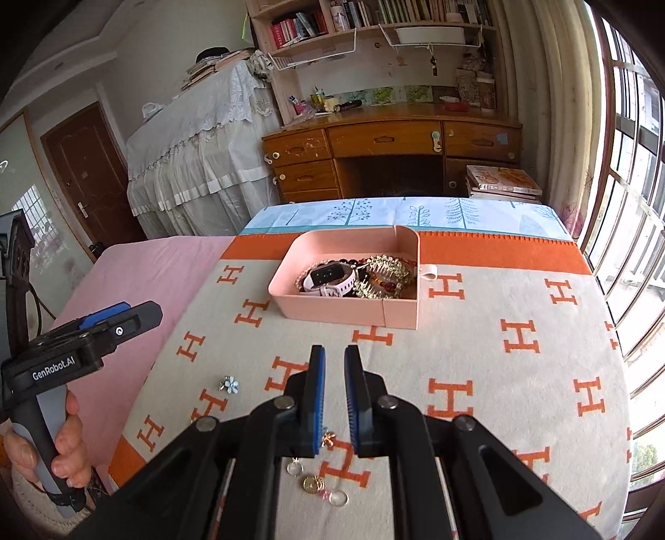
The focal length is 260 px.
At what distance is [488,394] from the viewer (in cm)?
19.4

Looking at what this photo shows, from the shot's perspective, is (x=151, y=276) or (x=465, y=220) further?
(x=151, y=276)

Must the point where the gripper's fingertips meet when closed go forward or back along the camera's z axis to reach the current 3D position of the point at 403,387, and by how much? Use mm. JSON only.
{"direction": "forward", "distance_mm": 96}

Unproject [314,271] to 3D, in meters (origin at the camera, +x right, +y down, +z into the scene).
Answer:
(-0.025, -0.019, 0.325)

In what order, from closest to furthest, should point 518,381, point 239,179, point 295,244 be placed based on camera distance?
point 518,381
point 295,244
point 239,179

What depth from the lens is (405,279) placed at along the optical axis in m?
0.295

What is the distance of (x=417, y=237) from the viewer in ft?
0.975

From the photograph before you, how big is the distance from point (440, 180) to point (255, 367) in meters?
1.355

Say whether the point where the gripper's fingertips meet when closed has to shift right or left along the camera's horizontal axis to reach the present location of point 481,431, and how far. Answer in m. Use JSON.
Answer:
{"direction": "right", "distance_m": 0.043}

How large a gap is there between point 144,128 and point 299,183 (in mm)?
1531

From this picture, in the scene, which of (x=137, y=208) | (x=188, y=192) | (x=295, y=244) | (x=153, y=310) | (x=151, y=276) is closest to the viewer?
(x=153, y=310)

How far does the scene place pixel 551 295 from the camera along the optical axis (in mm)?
238

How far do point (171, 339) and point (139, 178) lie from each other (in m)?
1.949

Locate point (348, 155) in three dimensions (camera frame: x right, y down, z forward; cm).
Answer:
(6.5, -57.9, 102.4)

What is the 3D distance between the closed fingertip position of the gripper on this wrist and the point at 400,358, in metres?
0.142

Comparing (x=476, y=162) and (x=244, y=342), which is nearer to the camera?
(x=244, y=342)

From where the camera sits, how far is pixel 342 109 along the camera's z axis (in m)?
1.158

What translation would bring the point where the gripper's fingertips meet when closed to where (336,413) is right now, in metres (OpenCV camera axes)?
(0.002, 0.087, 0.093)

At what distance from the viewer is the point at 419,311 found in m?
0.282

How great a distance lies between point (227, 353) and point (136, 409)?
0.190 m

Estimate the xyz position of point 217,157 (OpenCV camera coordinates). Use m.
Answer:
(-0.604, -0.668, 1.104)

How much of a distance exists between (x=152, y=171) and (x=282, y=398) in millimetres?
2006

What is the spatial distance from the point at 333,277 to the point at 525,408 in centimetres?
27.5

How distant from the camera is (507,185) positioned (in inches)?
24.11

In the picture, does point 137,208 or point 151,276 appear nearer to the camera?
point 151,276

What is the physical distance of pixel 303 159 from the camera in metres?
1.095

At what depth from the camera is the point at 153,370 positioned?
0.305 meters
